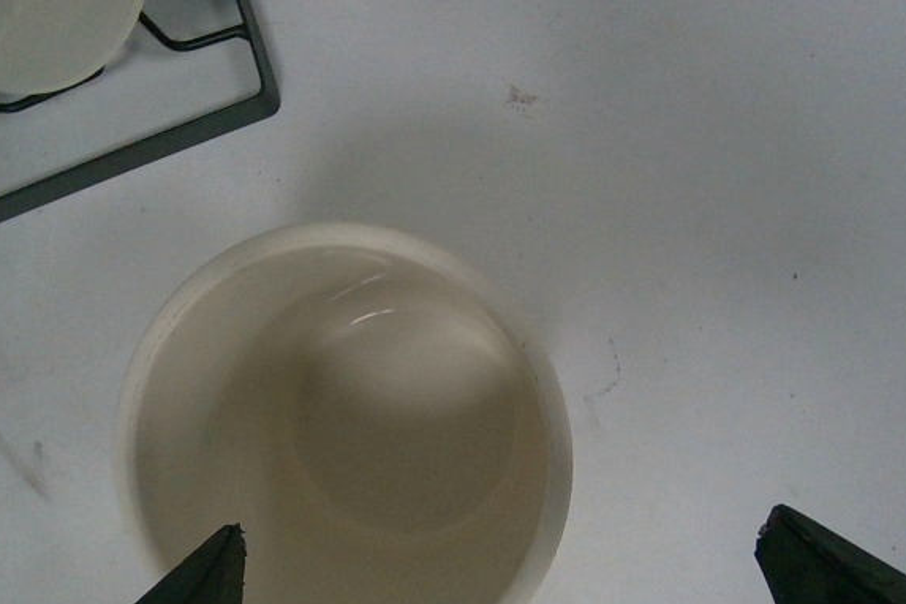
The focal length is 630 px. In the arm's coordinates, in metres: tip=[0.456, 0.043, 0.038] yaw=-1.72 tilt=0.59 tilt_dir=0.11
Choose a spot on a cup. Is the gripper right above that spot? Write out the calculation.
Cup: at (337, 391)
Where the gripper would land: (501, 471)
Error right in the image ≈ -0.055 m
Error up in the image ≈ 0.025 m
Image right, in the arm's axes = (cos(yaw), sin(yaw)) = (cos(-1.72), sin(-1.72)) = (-0.149, -0.989)
Image up, in the arm's axes = (-sin(yaw), cos(yaw)) = (0.989, -0.149)
Move = error right × image right + error up × image up = -0.055 × (-0.149, -0.989) + 0.025 × (0.989, -0.149) = (0.033, 0.051) m
Goal = tip + move = (0.456, 0.043) + (0.033, 0.051) = (0.489, 0.094) m
Distance to move = √(0.033² + 0.051²) = 0.061 m
Lined up (within 0.02 m)? 0.061 ≥ 0.02, so no
